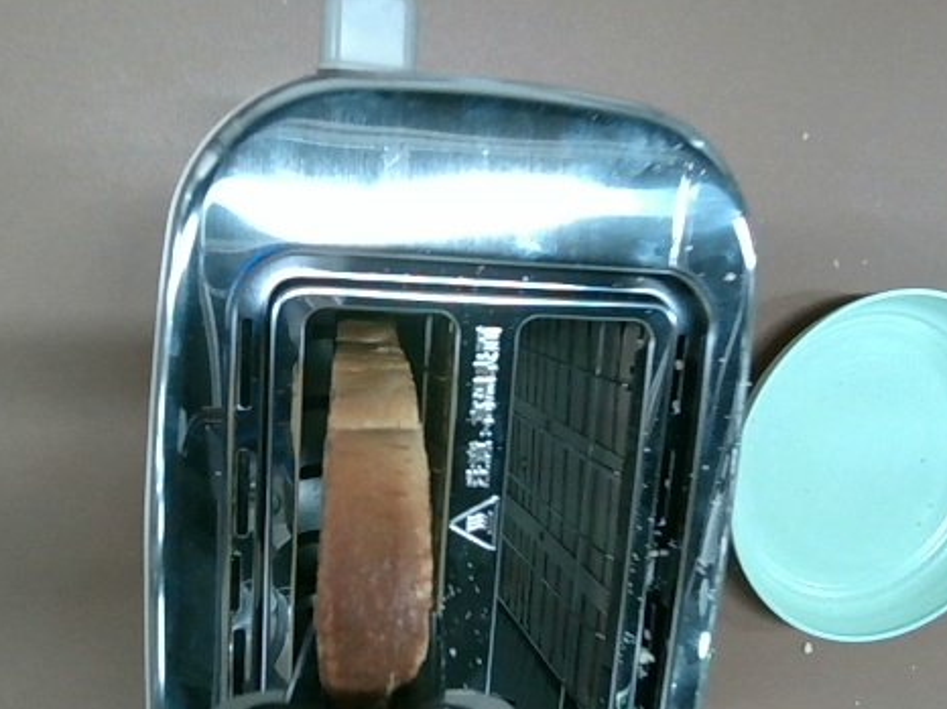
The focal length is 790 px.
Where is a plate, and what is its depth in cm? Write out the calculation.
Pixel: (889, 460)
Edge pixels: (862, 641), (913, 289)
Span in the image = √((913 − 862)² + (641 − 289)²) = 356 px
Physical span ≈ 20.1 cm
Depth = focal length × physical span / span in the image = 790 × 20.1 / 356 = 44.6 cm
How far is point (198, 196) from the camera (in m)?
0.170
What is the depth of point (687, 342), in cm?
20.3
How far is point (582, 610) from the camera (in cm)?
23.2
